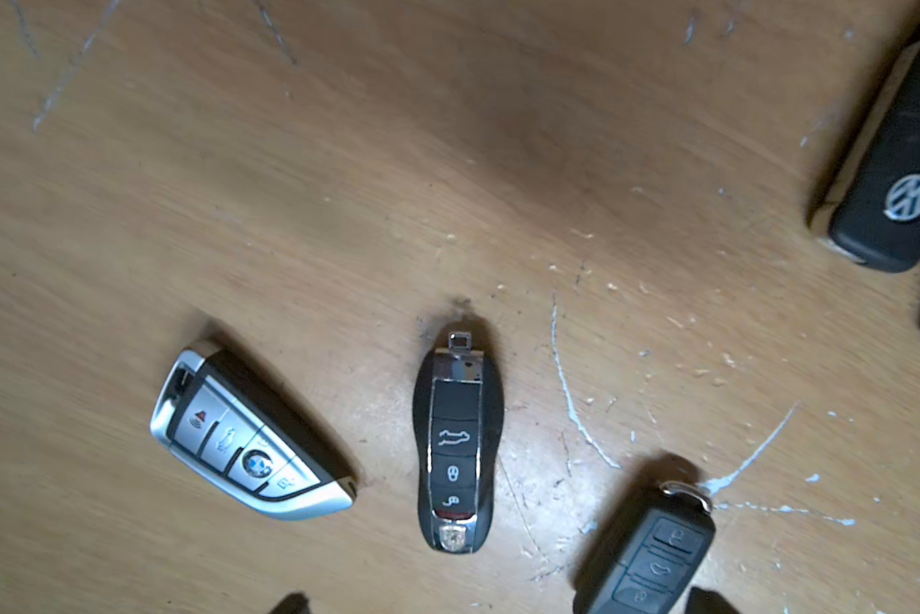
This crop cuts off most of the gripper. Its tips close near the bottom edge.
Query: From the tips of the fingers, how far is it to the black car key near 654,544 in cm?
Result: 9.7 cm.
